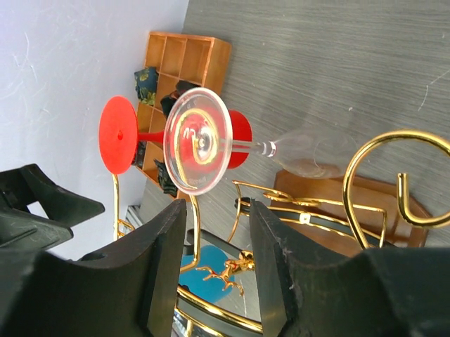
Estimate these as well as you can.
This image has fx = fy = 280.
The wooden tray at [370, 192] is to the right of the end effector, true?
yes

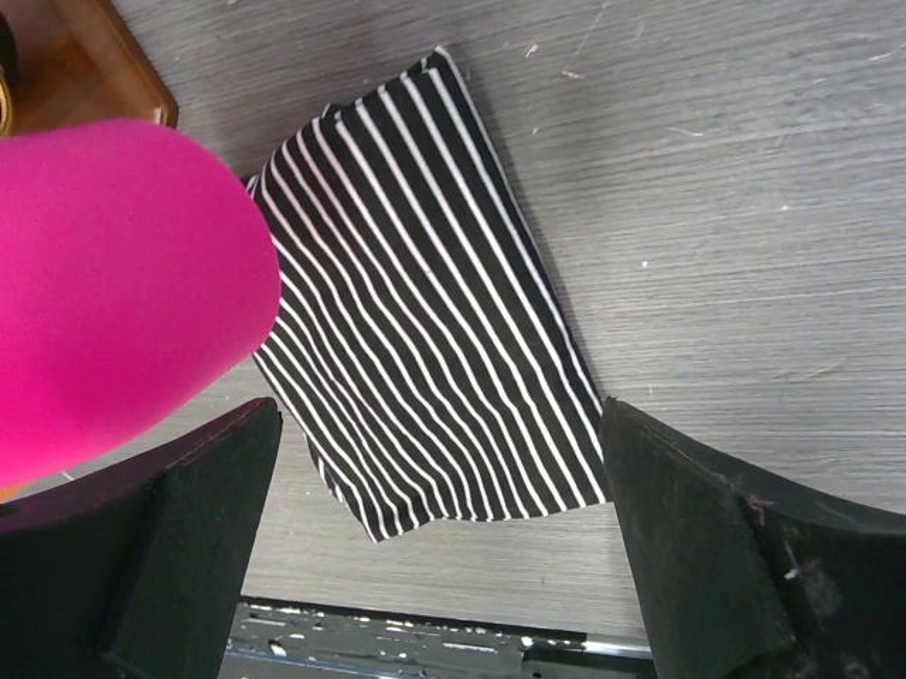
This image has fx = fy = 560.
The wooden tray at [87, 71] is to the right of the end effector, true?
no

